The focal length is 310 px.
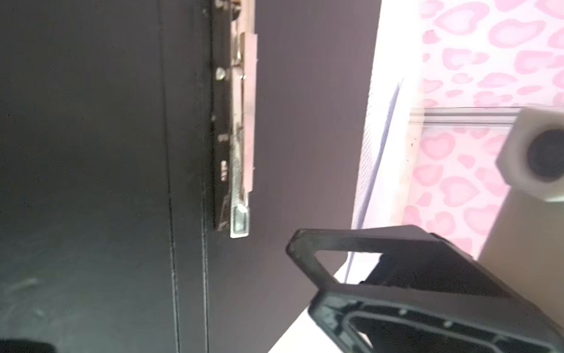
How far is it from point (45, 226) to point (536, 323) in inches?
6.71

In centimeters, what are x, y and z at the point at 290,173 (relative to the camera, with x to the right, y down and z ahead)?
(0.4, -0.1, 20.7)

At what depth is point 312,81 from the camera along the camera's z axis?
8.61 inches

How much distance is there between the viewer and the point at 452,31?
0.68 metres

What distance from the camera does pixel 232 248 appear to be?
0.16 m

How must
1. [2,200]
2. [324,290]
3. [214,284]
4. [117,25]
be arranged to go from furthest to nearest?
[214,284] → [324,290] → [117,25] → [2,200]

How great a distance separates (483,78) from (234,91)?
792mm

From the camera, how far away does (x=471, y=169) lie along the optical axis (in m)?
0.87

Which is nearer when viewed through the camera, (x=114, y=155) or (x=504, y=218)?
(x=114, y=155)

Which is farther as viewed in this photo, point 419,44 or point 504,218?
point 419,44

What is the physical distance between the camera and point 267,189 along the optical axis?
182 mm

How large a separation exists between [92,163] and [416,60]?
0.63m

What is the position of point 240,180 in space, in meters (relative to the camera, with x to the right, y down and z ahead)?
(-0.021, 0.002, 0.143)

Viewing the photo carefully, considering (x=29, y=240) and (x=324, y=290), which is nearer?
(x=29, y=240)

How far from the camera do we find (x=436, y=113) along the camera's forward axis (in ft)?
2.96

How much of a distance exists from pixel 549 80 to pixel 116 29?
0.88 metres

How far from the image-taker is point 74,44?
0.07 meters

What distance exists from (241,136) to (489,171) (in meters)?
0.86

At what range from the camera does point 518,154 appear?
16.4 centimetres

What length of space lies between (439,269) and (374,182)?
0.29 metres

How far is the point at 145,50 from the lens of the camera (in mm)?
94

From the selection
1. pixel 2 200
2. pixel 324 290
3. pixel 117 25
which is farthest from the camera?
pixel 324 290

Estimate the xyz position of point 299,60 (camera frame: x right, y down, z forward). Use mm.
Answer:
(8, -64, 197)
